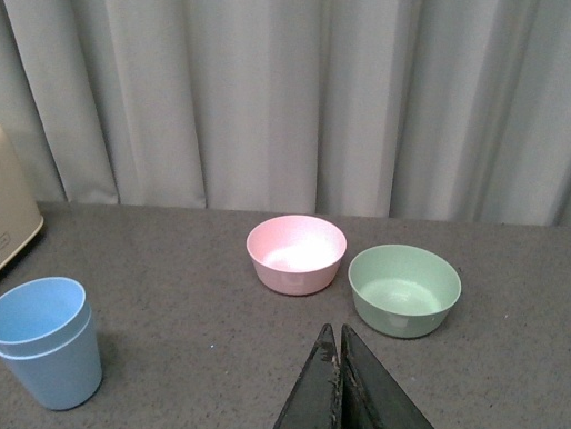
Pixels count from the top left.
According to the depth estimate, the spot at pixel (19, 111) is 62.8 centimetres from the camera.
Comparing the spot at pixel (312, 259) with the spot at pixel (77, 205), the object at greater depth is the spot at pixel (77, 205).
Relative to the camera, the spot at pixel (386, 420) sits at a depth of 6.8 centimetres.
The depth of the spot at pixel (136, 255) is 58.7 centimetres.
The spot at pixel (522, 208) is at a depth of 66.5 centimetres.
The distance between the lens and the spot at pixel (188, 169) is 65.4 centimetres.
